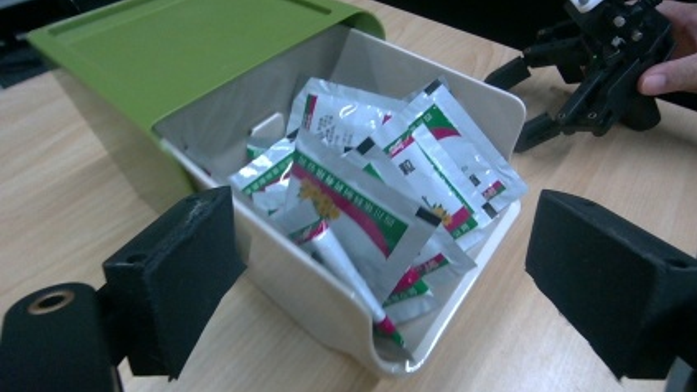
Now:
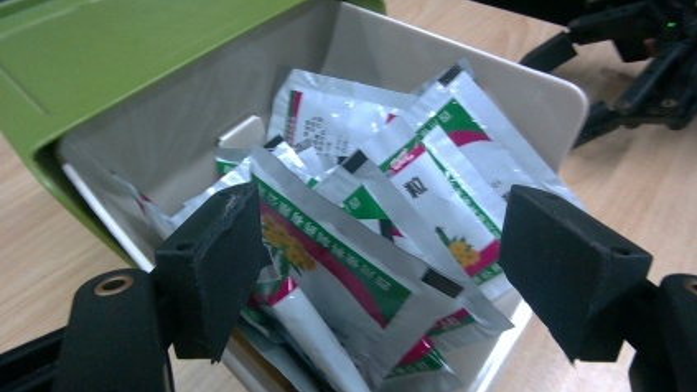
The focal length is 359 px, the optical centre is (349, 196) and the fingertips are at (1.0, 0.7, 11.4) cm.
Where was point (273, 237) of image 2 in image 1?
[306, 197]
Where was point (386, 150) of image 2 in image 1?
[387, 139]
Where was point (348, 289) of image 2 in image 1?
[363, 229]
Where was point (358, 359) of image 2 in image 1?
[369, 284]
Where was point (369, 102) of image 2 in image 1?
[370, 105]
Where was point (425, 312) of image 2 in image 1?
[416, 240]
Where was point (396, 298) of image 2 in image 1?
[397, 232]
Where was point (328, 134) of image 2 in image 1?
[337, 129]
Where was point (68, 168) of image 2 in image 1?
[165, 141]
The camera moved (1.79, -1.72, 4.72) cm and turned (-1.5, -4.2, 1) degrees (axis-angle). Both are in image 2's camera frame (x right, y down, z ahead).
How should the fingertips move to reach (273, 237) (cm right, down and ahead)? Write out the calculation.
Same point in image 1: (306, 197)
Lens distortion: small
With the camera's turn undone = (306, 197) rotated by (1.5, 4.2, -1) degrees = (332, 188)
Parallax in x = 332 − 273 = 59 px
Pixels from centre = 332 − 349 = -17 px
Depth = (focal length × move right − pixels from centre × move ahead) ÷ parallax = (359 × 1.79 − (-17) × 4.72) ÷ 59 = (642.61 − (-80.24)) ÷ 59 = 722.85 ÷ 59 = 12.3 cm
Right of the camera = (x − centre x) × depth ÷ focal length = (273 − 349) × 12.3 ÷ 359 = -2.6 cm
Down from the camera = (y − centre y) × depth ÷ focal length = (237 − 196) × 12.3 ÷ 359 = 1.4 cm
Offset = (right, down, depth) − fingertips = (-2.6, 1.4, 12.3) − (1.0, 0.7, 11.4) = (-3.6, 0.7, 0.9) cm
Would closing now pinch that exact spot? maybe
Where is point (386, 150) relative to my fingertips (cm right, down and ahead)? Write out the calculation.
Same point in image 1: (387, 139)
Lens distortion: small
With the camera's turn undone = (387, 139) rotated by (1.5, 4.2, -1) degrees = (413, 128)
Parallax in x = 413 − 386 = 27 px
Pixels from centre = 413 − 349 = 64 px
Depth = (focal length × move right − pixels from centre × move ahead) ÷ parallax = (359 × 1.79 − 64 × 4.72) ÷ 27 = (642.61 − 302.08) ÷ 27 = 340.53 ÷ 27 = 12.6 cm
Right of the camera = (x − centre x) × depth ÷ focal length = (386 − 349) × 12.6 ÷ 359 = 1.3 cm
Down from the camera = (y − centre y) × depth ÷ focal length = (150 − 196) × 12.6 ÷ 359 = -1.6 cm
Offset = (right, down, depth) − fingertips = (1.3, -1.6, 12.6) − (1.0, 0.7, 11.4) = (0.3, -2.3, 1.2) cm
Would closing now pinch that exact spot? no
